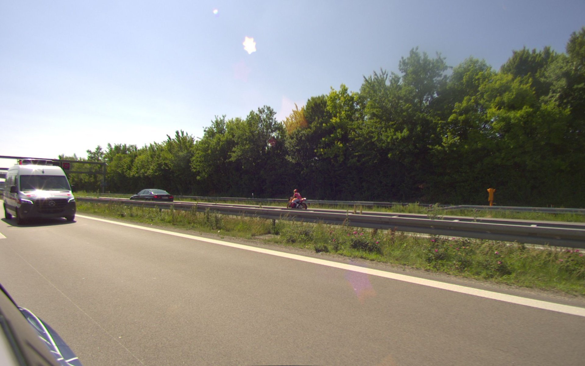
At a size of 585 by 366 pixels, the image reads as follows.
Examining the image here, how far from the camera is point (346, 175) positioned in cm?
3352

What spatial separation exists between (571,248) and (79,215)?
20.8 metres

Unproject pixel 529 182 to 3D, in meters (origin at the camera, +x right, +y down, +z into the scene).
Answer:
(18.37, 0.04, 23.18)

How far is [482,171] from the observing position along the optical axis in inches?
975

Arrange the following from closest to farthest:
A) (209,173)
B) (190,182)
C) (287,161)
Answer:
(287,161), (209,173), (190,182)

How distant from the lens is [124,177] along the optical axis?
234 feet

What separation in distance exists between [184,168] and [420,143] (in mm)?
39412

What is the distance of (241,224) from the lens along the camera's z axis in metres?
10.4

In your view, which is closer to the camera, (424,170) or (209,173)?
(424,170)

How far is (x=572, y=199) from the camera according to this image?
69.9 feet

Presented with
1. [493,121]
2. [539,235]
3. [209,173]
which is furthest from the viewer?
[209,173]

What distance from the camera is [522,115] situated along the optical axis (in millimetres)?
21951

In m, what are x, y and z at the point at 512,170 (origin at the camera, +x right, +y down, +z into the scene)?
(17.48, -0.86, 23.61)

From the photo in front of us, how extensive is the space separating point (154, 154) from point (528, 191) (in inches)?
2536

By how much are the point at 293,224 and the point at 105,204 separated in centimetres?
1485

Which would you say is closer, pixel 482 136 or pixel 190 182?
pixel 482 136

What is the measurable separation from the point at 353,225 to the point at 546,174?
22657 millimetres

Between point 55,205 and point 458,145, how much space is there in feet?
91.1

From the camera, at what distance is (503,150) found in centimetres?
2324

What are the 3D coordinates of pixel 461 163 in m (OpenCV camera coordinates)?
(14.59, -1.55, 25.55)

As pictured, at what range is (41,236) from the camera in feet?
31.2

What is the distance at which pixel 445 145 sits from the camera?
2665 cm
